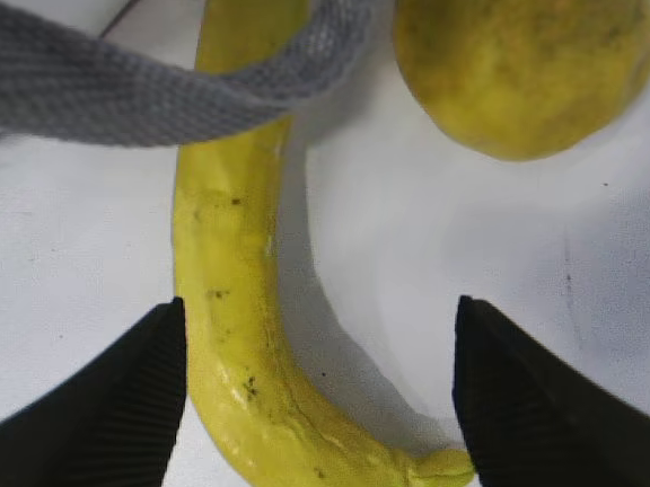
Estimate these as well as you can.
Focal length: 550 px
How much extra distance from the camera does point (404, 398) have compared with the pear seen at (524, 62)? Tell me briefly.
Point (404, 398) is 8.0 cm farther back.
Compare the banana seen at (236, 298) with point (75, 357): which one is closer to the camera? Tell me briefly.
The banana seen at (236, 298).
The banana seen at (236, 298) to the pear seen at (524, 62), how far? Tell me briefly.
It comes to 11.1 cm.
